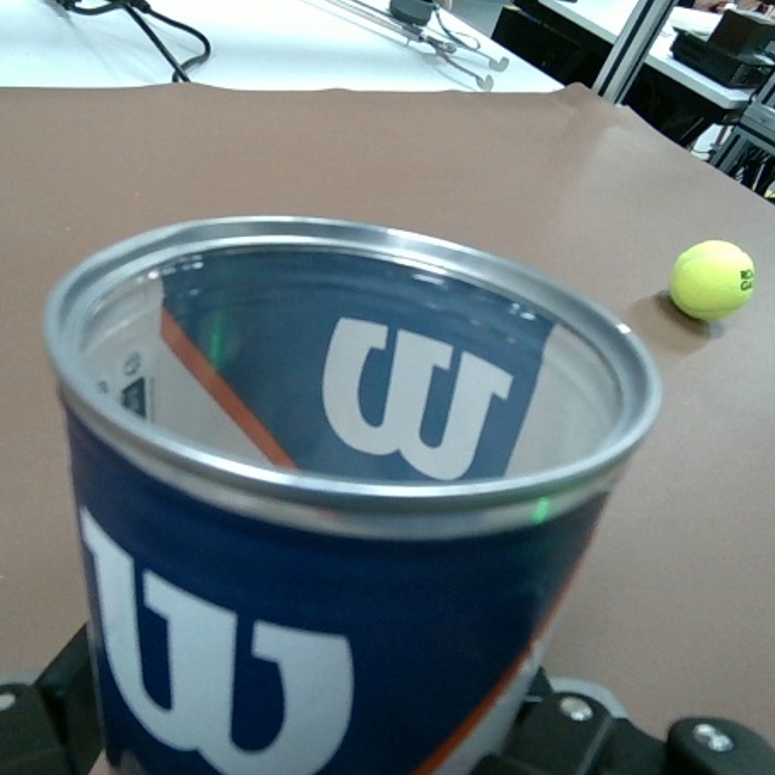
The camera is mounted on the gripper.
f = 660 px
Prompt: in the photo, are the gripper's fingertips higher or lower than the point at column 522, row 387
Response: lower

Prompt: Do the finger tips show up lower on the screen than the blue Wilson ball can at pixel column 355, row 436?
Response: yes

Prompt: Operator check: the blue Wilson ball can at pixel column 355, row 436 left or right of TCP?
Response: right

